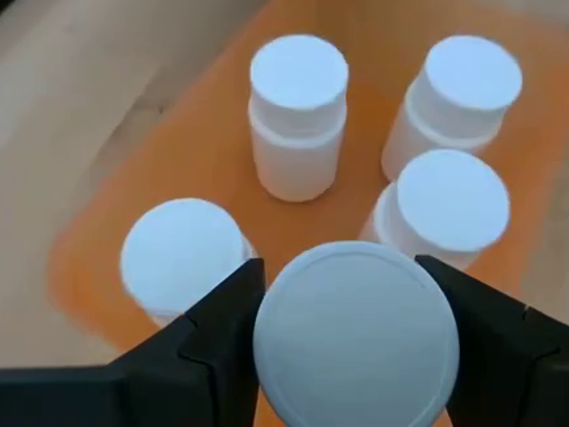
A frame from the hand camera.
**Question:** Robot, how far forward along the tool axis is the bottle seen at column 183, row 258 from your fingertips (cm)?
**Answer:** 1.3 centimeters more.

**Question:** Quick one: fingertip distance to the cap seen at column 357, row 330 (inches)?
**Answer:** 1.4 inches away.

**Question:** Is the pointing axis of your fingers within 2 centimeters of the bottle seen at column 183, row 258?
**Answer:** no

